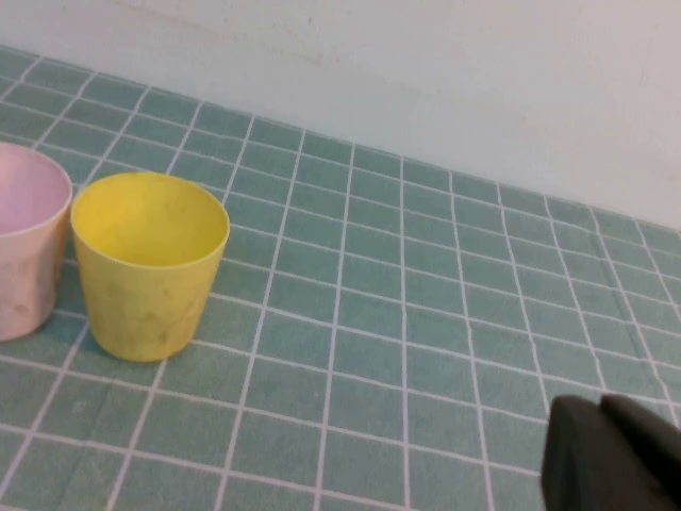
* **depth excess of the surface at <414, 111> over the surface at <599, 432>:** 45.3 centimeters
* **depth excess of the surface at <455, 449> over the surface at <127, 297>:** 5.1 centimeters
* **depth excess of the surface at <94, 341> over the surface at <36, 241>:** 4.9 centimeters
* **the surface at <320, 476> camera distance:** 32.4 centimeters
